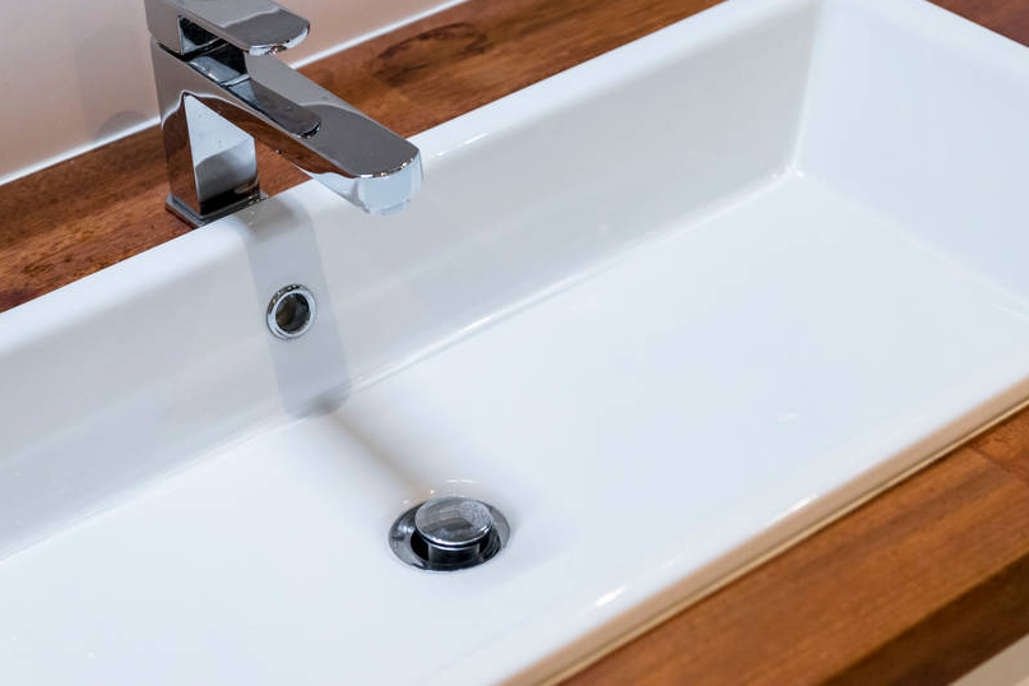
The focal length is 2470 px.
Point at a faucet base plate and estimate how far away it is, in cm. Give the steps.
Location: (209, 217)
Endpoints: (168, 209), (264, 198)
Apparent size = √((264 - 168)² + (209 - 198)²) = 97 px
True size ≈ 5.4 cm
Depth = focal length · true size / apparent size = 2470 · 5.4 / 97 = 137.5 cm
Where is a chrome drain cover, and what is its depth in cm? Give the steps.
Location: (449, 533)
Endpoints: (390, 540), (509, 528)
Apparent size = √((509 - 390)² + (540 - 528)²) = 120 px
True size ≈ 6.3 cm
Depth = focal length · true size / apparent size = 2470 · 6.3 / 120 = 129.7 cm
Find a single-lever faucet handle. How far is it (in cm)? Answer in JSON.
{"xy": [214, 12], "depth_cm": 127.9}
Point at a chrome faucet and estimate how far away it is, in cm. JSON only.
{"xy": [254, 102], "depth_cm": 129.0}
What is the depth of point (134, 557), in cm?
128.3
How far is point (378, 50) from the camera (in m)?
1.540
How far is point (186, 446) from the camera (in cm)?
134.0
